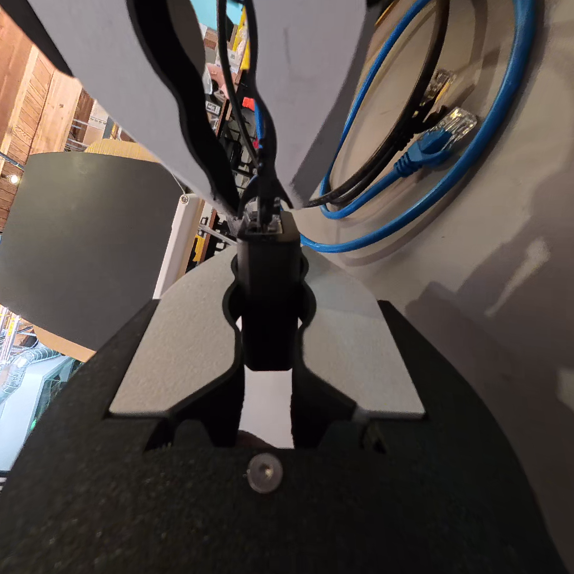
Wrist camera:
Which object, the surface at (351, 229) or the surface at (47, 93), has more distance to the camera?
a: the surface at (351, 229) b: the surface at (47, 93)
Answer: b
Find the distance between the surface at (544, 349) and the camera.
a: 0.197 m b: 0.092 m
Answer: b
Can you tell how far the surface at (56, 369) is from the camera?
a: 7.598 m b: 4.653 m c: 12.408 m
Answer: b
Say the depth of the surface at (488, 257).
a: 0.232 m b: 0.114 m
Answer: b
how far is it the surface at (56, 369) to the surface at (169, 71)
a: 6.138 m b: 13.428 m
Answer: a
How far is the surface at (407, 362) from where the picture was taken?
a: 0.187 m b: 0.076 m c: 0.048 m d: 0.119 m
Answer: b
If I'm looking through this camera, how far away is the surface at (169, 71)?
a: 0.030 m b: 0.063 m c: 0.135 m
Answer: b
